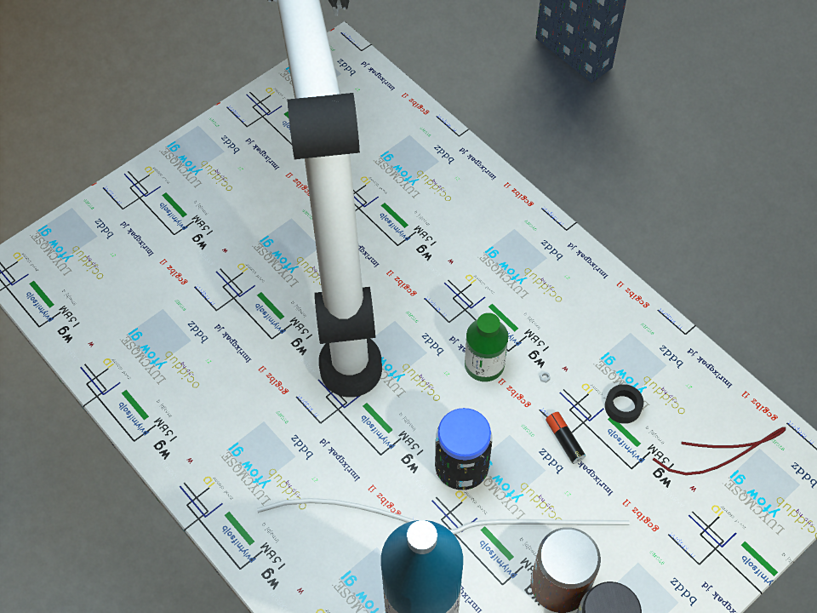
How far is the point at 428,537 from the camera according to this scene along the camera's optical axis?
119.4cm

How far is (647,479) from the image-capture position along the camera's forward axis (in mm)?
1553

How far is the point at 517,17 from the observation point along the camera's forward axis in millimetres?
3075

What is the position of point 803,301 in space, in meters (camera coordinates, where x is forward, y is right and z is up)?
(2.643, 0.878, 0.010)

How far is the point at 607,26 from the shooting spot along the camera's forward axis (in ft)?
9.196

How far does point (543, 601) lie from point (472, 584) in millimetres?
92

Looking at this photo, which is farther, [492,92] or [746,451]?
[492,92]

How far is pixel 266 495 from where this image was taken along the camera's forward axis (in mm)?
1547

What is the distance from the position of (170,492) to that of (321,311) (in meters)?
0.321

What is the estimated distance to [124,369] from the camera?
1642mm

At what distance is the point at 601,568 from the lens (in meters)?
1.495

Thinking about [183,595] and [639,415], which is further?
[183,595]

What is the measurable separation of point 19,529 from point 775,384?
5.246 feet

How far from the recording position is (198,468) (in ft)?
5.141

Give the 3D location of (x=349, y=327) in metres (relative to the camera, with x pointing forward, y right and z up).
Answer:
(1.476, -0.073, -0.026)

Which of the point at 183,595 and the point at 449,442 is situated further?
the point at 183,595

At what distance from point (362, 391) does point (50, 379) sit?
47.02 inches
